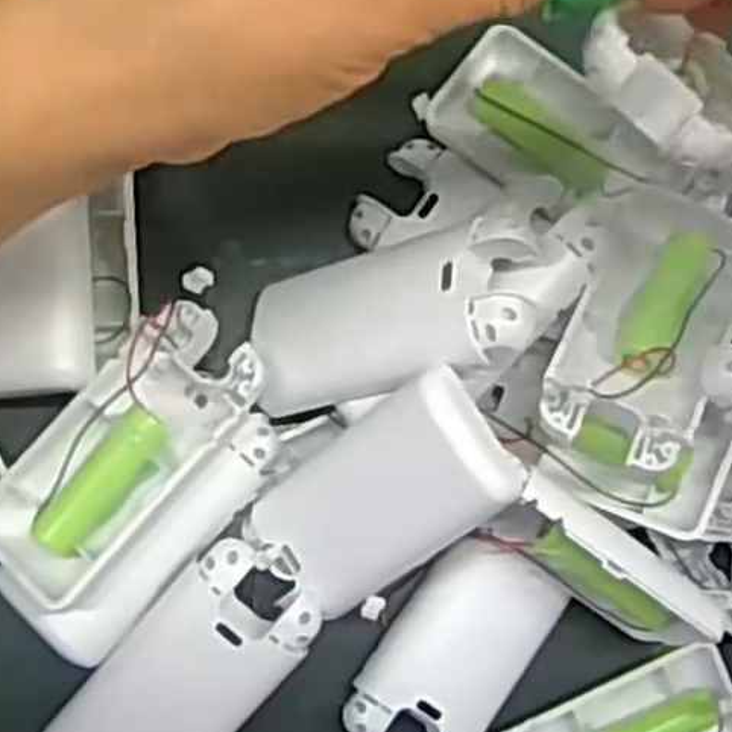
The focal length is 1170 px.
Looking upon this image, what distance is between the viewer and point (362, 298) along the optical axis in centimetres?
36.2

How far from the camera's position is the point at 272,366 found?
0.361 metres

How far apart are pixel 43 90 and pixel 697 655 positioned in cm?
26.8

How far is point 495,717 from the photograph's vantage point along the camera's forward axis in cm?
36.8

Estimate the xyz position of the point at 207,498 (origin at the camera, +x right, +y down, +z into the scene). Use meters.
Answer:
(-0.048, 0.041, 0.357)

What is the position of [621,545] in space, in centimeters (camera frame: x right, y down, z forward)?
(7.5, 5.3, 33.6)

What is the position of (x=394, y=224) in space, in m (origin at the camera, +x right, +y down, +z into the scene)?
(0.009, -0.044, 0.383)

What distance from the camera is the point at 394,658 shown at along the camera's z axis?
14.40 inches

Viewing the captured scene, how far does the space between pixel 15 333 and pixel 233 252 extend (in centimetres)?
7.4

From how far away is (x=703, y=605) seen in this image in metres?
0.339

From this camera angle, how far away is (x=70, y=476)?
1.168 feet

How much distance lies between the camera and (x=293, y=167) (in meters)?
0.397

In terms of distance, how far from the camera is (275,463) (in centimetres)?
37.2

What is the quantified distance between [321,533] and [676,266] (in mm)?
135

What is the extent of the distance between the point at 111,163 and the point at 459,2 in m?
0.075

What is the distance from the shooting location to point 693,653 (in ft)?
1.237

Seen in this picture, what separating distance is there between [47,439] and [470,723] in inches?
6.25
